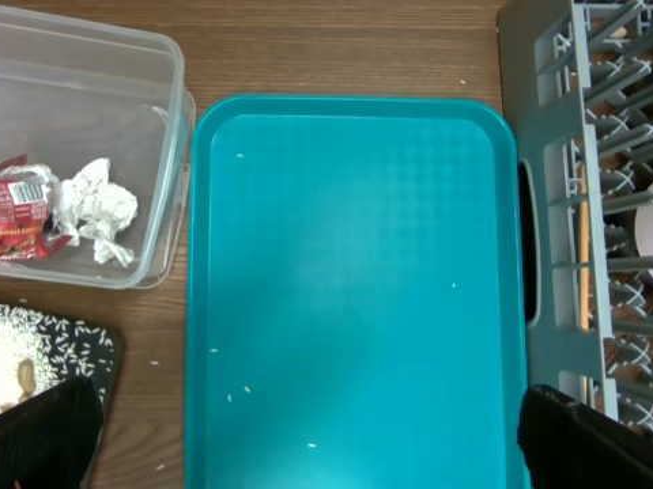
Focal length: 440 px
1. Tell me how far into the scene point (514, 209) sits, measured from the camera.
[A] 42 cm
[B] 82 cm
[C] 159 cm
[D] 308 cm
A
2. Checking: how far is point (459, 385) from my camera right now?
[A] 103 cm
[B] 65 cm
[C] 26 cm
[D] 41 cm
D
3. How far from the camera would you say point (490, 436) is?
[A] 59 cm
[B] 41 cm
B
